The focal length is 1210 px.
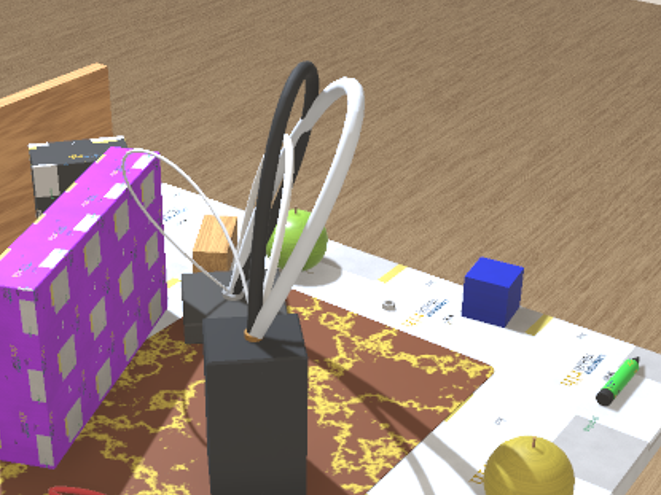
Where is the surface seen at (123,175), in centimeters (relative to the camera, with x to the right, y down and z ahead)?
(-19.5, -6.7, 115.8)

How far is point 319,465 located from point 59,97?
68.6cm

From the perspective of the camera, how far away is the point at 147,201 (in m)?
1.234

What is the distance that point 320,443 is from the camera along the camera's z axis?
113.1cm

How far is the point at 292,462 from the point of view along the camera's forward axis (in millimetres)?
1039

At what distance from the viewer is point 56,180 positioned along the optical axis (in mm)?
1310

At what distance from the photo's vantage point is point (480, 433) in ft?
3.775

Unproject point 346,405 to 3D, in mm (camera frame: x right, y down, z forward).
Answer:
(16, 155, 1185)

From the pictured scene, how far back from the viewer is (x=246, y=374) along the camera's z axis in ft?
3.244

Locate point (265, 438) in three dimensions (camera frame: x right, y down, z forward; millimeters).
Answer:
(-55, 162, 1022)

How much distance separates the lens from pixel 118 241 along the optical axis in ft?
3.845

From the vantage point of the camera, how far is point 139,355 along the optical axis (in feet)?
4.118

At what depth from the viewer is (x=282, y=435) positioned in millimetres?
1023
